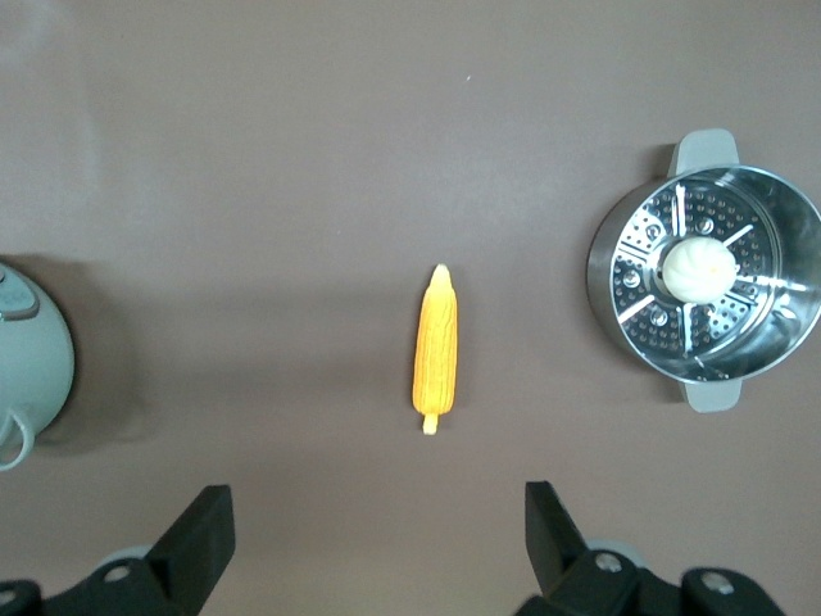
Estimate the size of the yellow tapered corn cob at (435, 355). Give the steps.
True span ≈ 21.2 cm
Edge pixels: (430, 434), (442, 264)
Span in the image = √((442 − 430)² + (434 − 264)²) = 170 px
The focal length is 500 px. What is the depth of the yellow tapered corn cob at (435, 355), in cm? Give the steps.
Distance = focal length × true span ÷ span in the image = 500 × 21.2 ÷ 170 = 62.4 cm
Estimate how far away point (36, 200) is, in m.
0.612
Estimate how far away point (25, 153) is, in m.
0.605
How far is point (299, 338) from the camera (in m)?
0.630
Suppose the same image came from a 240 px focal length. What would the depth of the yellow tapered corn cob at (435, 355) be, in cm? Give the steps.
Distance = focal length × true span ÷ span in the image = 240 × 21.2 ÷ 170 = 29.9 cm
